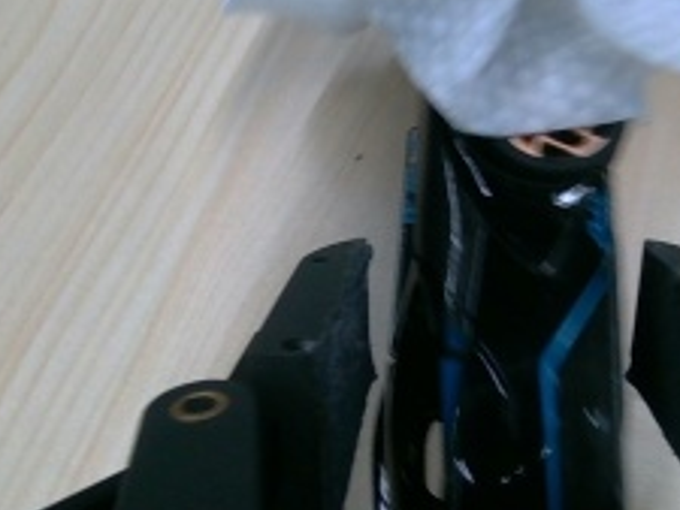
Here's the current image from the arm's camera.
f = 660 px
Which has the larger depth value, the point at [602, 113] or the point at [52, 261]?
The point at [52, 261]
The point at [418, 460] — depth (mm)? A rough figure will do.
86 mm
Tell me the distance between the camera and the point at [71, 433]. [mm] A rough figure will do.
163 mm
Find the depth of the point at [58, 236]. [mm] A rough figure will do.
182 mm
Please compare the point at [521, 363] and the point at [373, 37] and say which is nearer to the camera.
The point at [521, 363]
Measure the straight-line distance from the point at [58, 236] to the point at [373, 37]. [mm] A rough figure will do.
98 mm
